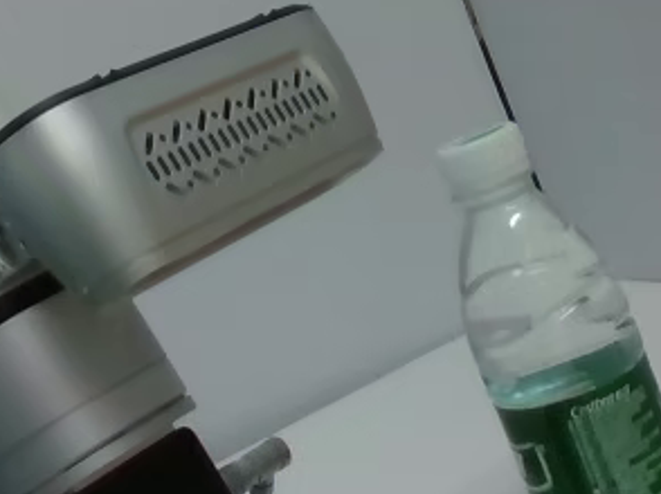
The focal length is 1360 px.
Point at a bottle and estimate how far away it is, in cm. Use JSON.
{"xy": [556, 342], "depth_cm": 48.7}
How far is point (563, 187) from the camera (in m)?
0.943
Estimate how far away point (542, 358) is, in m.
0.488
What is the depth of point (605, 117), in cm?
86.7
